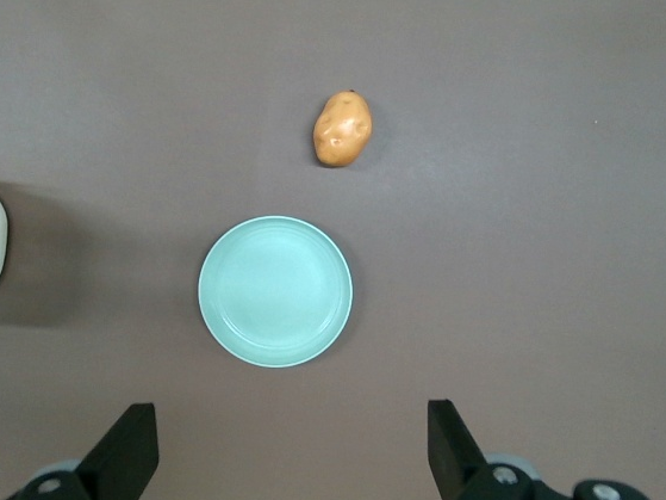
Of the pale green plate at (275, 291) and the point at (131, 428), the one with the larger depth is the pale green plate at (275, 291).
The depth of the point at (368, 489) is 65cm.
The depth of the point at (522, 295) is 63cm.
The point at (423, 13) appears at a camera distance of 58cm.
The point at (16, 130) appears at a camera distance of 58cm.
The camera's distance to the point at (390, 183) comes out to 60cm.
